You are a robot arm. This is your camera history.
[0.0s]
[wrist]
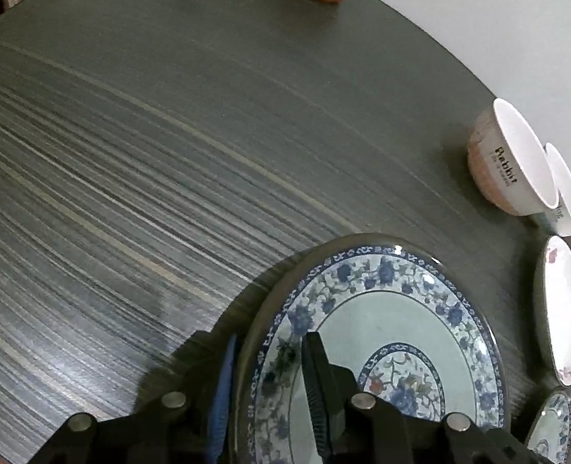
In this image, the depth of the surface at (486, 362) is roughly seventeen centimetres.
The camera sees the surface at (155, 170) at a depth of fifteen centimetres.
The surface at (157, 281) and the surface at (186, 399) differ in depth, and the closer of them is the surface at (186, 399).
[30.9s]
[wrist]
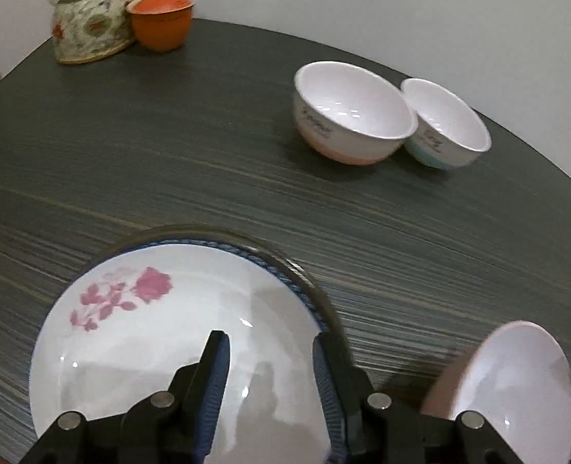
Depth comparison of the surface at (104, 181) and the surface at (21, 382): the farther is the surface at (104, 181).
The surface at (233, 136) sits twenty-five centimetres from the camera.
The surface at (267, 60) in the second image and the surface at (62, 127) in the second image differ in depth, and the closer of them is the surface at (62, 127) in the second image.
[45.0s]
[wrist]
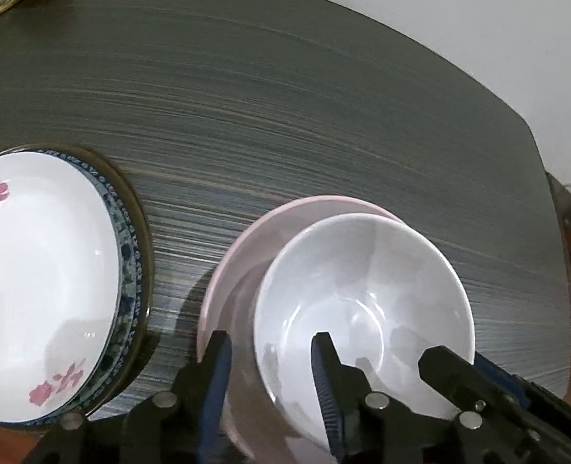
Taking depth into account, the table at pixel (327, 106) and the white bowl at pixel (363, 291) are sixteen centimetres apart.
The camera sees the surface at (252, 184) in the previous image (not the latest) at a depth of twenty-three centimetres.
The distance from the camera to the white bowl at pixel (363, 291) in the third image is sixteen centimetres.
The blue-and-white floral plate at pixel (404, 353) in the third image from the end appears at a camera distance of fifteen centimetres.
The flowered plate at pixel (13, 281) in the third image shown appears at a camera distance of thirteen centimetres.
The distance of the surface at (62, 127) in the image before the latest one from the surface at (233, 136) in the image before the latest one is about sixteen centimetres.
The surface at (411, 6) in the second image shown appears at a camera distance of thirty-three centimetres.
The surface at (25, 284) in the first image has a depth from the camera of eleven centimetres.
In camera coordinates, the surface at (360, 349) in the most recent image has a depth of sixteen centimetres.
